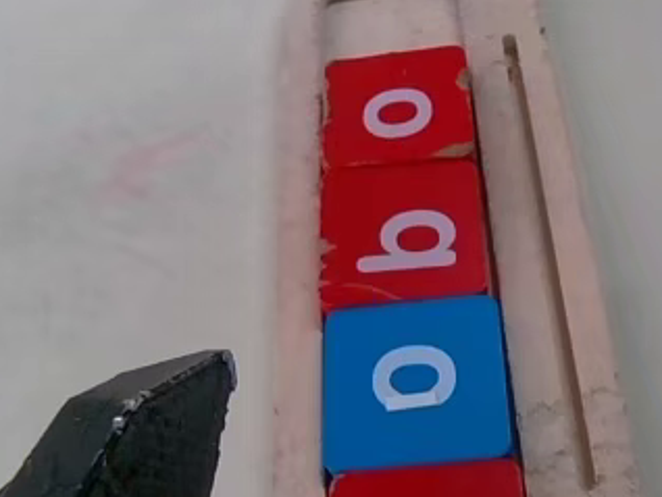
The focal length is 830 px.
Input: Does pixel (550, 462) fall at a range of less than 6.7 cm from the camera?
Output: nope
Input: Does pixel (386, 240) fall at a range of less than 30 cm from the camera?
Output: yep
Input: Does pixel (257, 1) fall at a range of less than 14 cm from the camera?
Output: nope
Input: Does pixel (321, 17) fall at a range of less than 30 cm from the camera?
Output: yep
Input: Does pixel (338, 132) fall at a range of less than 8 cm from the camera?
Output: nope
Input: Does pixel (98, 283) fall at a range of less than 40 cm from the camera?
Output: yep
